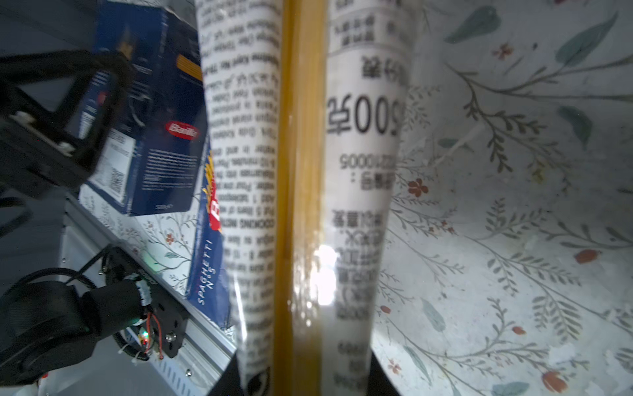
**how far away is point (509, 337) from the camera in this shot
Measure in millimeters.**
It's roughly 154 millimeters from the lens.

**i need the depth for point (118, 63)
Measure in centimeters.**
Its depth is about 15.5 centimeters.

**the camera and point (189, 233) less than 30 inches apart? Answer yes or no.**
Yes

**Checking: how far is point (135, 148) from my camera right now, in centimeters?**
22.3 centimeters.

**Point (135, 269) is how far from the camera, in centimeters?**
34.5 centimeters from the camera.

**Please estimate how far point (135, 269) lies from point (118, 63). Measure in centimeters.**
Looks like 30.4 centimeters.

